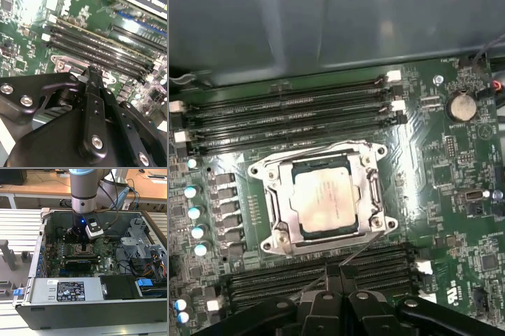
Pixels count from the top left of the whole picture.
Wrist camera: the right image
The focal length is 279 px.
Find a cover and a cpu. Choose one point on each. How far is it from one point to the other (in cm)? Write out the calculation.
Cover: at (370, 190), depth ~ 20.3 cm
Cpu: at (323, 201), depth ~ 19.9 cm
Difference across the image ~ 3.5 cm
Depth difference = 20.3 - 19.9 = 0.4 cm
Straight-line distance = sqrt(difference across the image**2 + depth difference**2) = sqrt(3.5**2 + 0.4**2) = 3.5 cm
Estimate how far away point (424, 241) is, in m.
0.214
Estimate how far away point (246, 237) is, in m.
0.203
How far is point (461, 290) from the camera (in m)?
0.217
